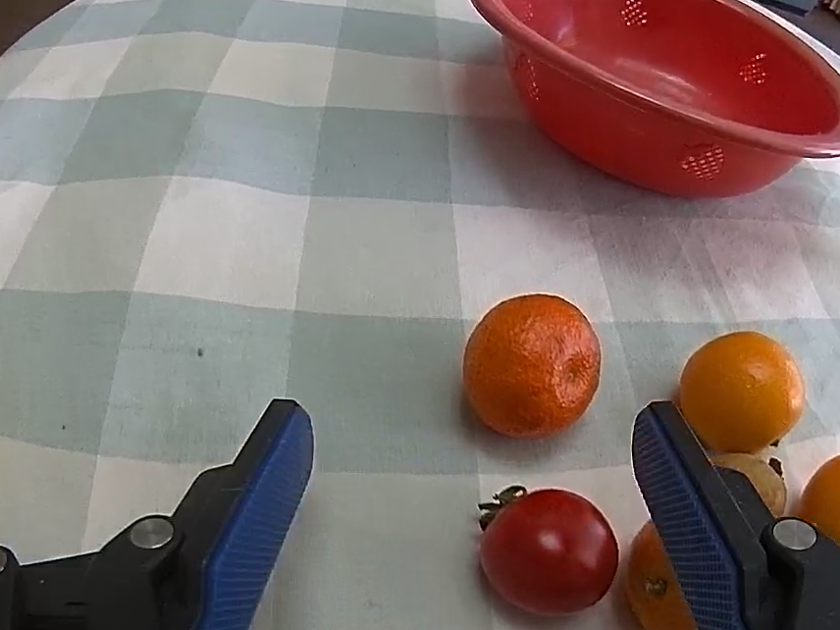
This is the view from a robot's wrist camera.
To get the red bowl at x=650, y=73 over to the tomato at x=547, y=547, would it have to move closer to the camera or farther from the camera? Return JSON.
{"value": "closer"}
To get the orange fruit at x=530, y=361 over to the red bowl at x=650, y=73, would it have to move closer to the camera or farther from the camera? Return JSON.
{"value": "farther"}
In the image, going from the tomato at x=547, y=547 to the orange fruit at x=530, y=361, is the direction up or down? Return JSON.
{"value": "up"}
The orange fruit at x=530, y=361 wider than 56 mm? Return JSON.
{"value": false}
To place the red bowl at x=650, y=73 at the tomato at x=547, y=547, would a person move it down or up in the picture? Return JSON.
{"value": "down"}
